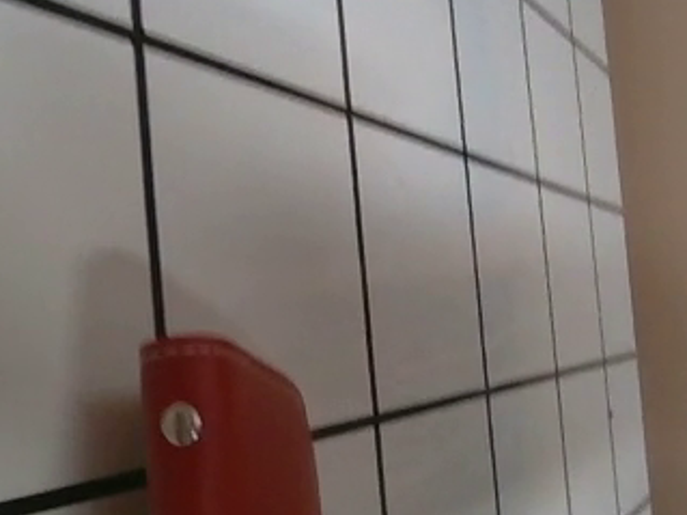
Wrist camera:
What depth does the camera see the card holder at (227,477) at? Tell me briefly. In this image, the depth of the card holder at (227,477) is roughly 144 millimetres.
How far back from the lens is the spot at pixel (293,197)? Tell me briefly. From the lens, the spot at pixel (293,197) is about 248 millimetres away.
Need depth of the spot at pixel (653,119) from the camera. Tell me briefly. The depth of the spot at pixel (653,119) is 673 millimetres.
